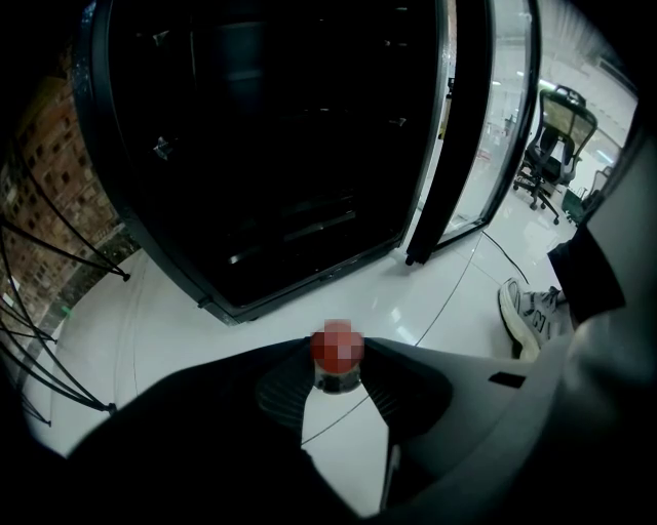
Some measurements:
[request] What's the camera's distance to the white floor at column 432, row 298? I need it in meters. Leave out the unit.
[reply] 0.289
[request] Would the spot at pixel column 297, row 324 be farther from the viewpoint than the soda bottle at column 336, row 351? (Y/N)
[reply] Y
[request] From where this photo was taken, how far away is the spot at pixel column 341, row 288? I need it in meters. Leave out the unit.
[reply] 0.308
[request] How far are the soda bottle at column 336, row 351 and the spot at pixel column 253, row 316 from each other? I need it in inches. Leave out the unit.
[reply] 8.3
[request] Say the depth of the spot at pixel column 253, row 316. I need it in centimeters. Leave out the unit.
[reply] 23.9
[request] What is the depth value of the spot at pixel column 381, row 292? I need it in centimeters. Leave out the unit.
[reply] 30.3
